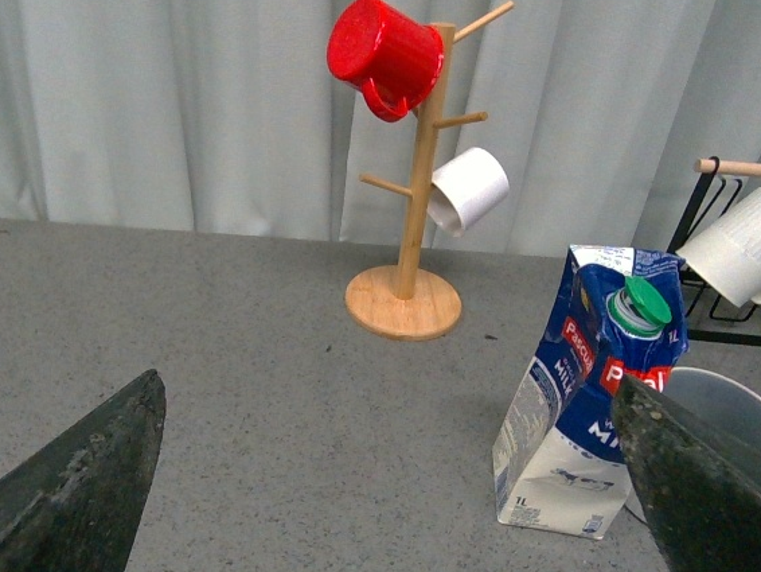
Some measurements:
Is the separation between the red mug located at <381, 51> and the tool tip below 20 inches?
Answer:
Yes.
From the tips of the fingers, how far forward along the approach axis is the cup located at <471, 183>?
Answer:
Approx. 41.9 centimetres.
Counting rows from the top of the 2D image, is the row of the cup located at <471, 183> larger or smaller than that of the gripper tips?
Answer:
Smaller.
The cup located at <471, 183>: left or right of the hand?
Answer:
Right!
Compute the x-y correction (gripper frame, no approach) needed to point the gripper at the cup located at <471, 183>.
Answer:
12.2 centimetres right, then 10.0 centimetres down.
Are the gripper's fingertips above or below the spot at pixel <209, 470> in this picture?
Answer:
Above.
